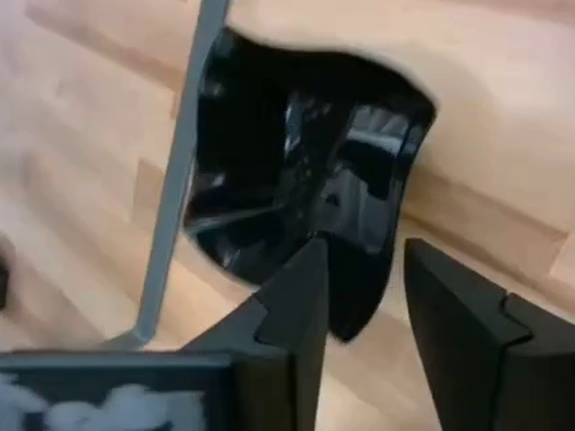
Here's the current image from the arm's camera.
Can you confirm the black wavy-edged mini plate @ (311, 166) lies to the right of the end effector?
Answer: No
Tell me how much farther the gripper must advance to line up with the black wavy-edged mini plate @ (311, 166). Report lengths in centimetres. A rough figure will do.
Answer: 6cm
